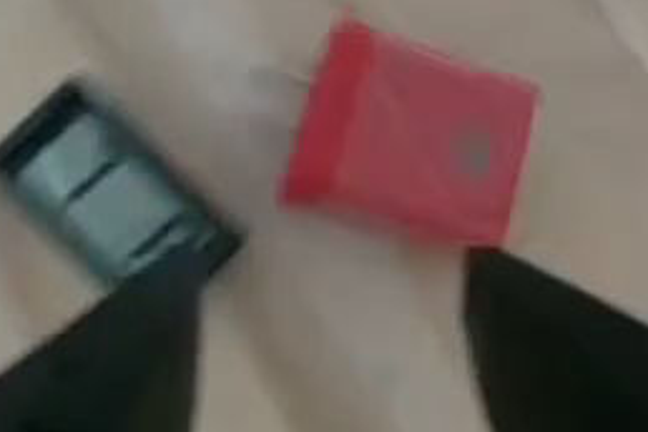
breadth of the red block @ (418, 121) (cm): 6
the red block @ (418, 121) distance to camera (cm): 21
